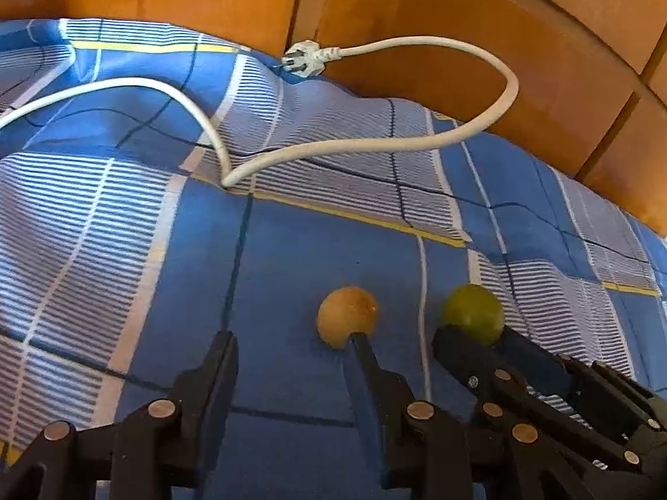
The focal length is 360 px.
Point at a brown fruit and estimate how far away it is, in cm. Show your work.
Location: (346, 316)
Edge pixels: (317, 331), (376, 300)
Span in the image = √((376 − 317)² + (331 − 300)²) = 67 px
Real span ≈ 2.8 cm
Distance from the camera = focal length × real span ÷ span in the image = 360 × 2.8 ÷ 67 = 15.0 cm
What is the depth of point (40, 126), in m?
0.188
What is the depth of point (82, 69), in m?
0.249
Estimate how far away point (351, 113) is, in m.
0.249
